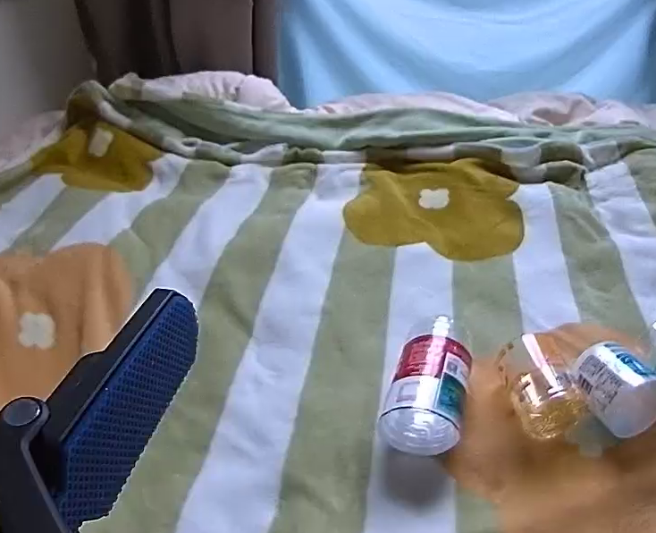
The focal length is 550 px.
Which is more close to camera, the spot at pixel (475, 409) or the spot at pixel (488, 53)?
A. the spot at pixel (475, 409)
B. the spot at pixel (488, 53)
A

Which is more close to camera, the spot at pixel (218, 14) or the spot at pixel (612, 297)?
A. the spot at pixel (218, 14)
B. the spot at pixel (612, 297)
B

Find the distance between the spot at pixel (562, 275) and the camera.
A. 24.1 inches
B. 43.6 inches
A

